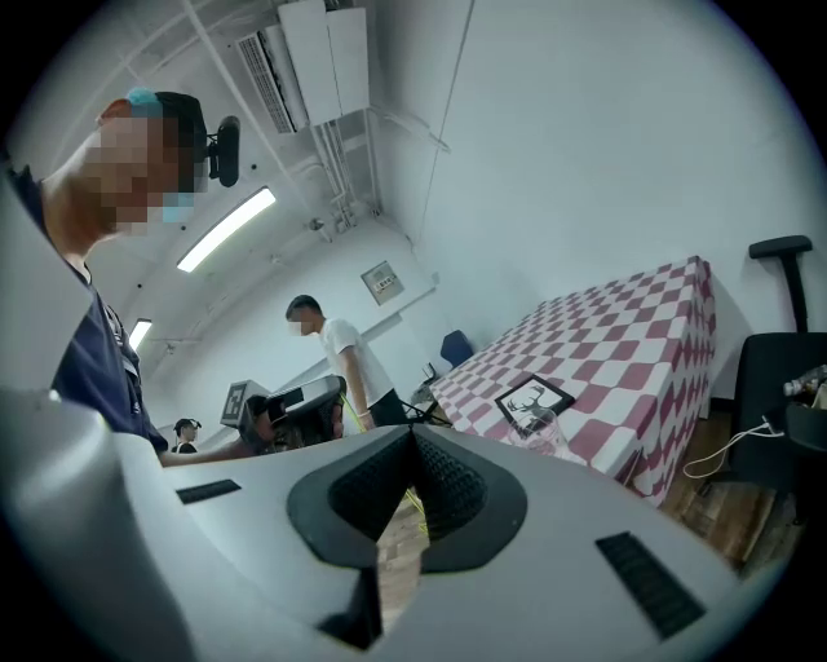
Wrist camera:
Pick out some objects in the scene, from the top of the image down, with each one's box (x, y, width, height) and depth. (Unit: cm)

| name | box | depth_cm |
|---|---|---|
| framed wall picture | [362, 261, 41, 44] | 287.9 |
| blue chair | [441, 330, 33, 38] | 226.6 |
| framed wall picture | [495, 375, 80, 61] | 44.4 |
| clear plastic cup | [508, 410, 59, 45] | 31.2 |

